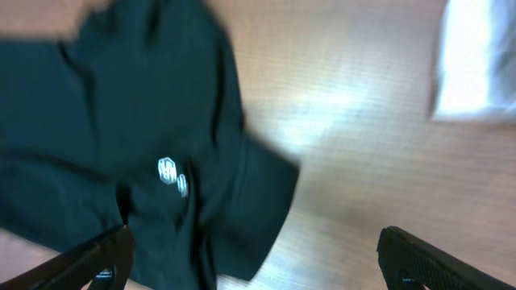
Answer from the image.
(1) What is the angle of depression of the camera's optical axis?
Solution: 75 deg.
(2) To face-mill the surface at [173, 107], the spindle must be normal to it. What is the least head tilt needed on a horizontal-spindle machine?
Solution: 83 deg.
